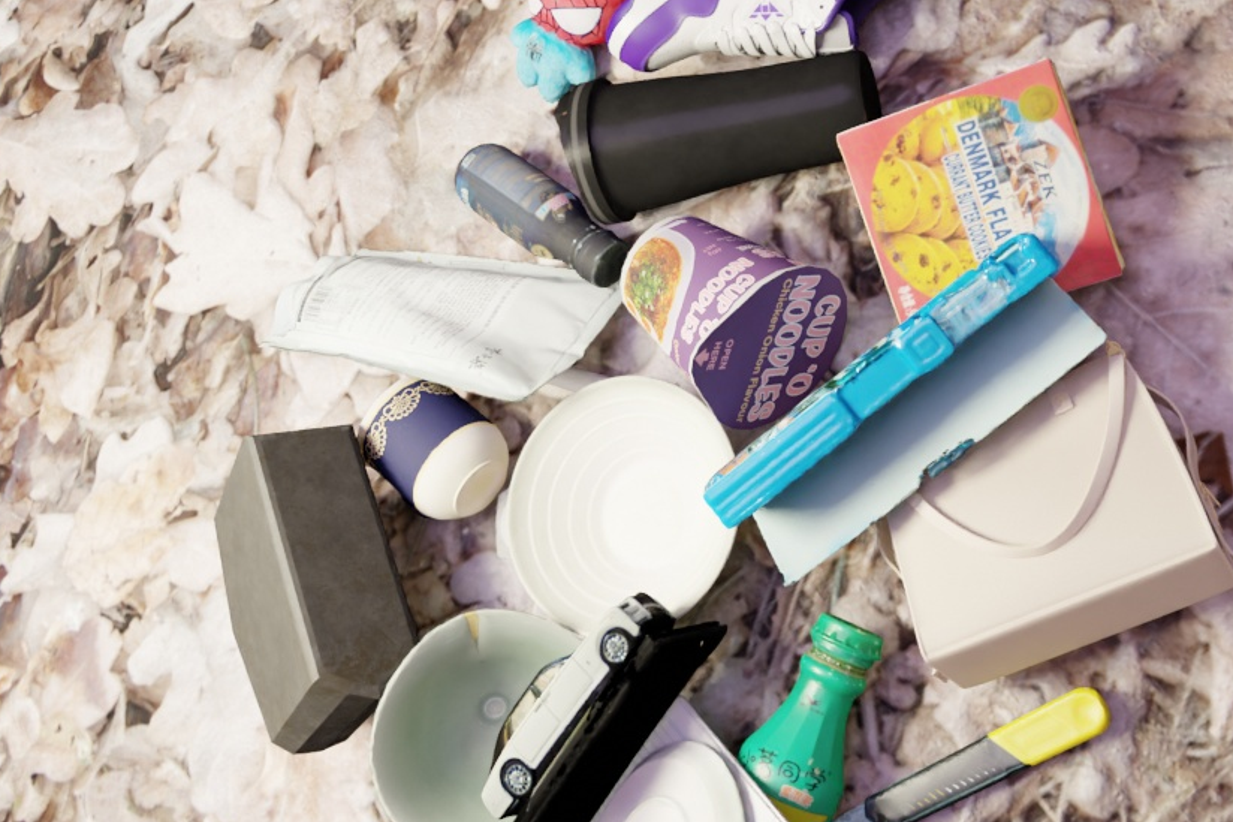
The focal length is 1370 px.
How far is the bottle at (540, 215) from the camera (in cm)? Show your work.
Edges: (459, 160), (620, 273)
Real span ≈ 14.9 cm
Span in the image = √((620 − 459)² + (273 − 160)²) = 197 px
Depth = focal length × real span / span in the image = 1370 × 14.9 / 197 = 103.6 cm
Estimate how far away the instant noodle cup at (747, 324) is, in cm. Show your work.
Edges: (656, 223), (802, 400)
Real span ≈ 15.4 cm
Span in the image = √((802 − 656)² + (400 − 223)²) = 229 px
Depth = focal length × real span / span in the image = 1370 × 15.4 / 229 = 92.1 cm
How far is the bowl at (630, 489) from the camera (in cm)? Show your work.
Edges: (591, 383), (591, 632)
Real span ≈ 17.0 cm
Span in the image = 632 − 383 = 249 px
Depth = focal length × real span / span in the image = 1370 × 17.0 / 249 = 93.5 cm
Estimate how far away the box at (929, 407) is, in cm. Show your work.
Edges: (721, 524), (1057, 262)
Real span ≈ 25.4 cm
Span in the image = √((1057 − 721)² + (524 − 262)²) = 426 px
Depth = focal length × real span / span in the image = 1370 × 25.4 / 426 = 81.7 cm
